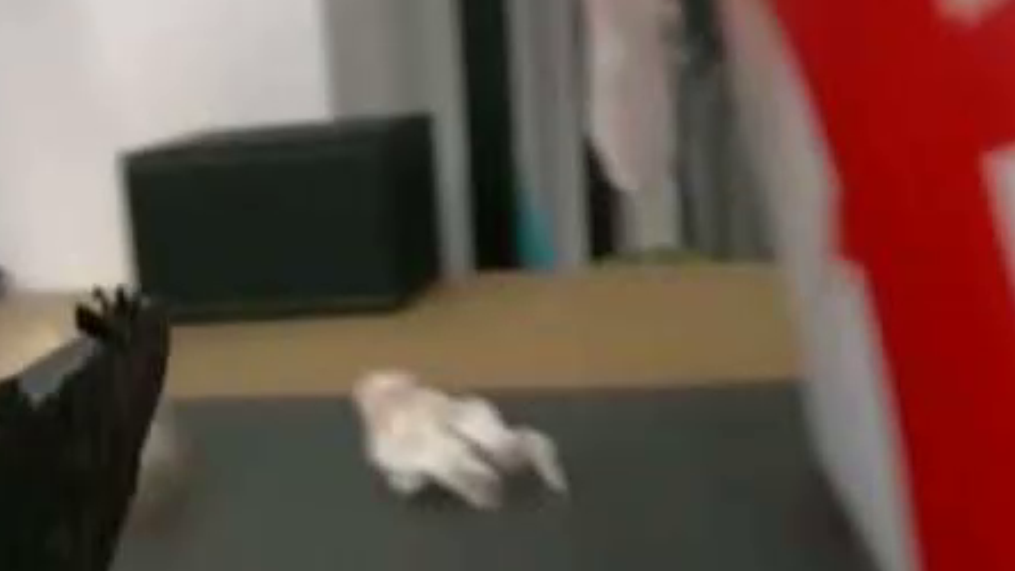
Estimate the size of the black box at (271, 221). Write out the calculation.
Real size: about 21.7 cm
Edges: (130, 233), (435, 209)
Apparent size = sqrt((435 - 130)^2 + (233 - 209)^2) = 306 px
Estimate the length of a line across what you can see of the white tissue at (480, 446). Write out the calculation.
Real size: about 8.5 cm
Edges: (364, 427), (558, 459)
Apparent size = sqrt((558 - 364)^2 + (459 - 427)^2) = 197 px
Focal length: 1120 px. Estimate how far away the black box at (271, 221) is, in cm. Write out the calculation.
Depth = focal length * real size / apparent size = 1120 * 21.7 / 306 = 79.4 cm
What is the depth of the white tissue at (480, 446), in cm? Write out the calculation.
Depth = focal length * real size / apparent size = 1120 * 8.5 / 197 = 48.3 cm
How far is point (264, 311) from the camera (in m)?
0.78
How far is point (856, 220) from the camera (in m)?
0.24
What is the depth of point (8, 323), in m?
0.87
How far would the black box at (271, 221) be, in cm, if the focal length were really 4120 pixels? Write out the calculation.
Depth = focal length * real size / apparent size = 4120 * 21.7 / 306 = 292.2 cm
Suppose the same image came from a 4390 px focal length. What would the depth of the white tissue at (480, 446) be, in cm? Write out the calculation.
Depth = focal length * real size / apparent size = 4390 * 8.5 / 197 = 189.4 cm
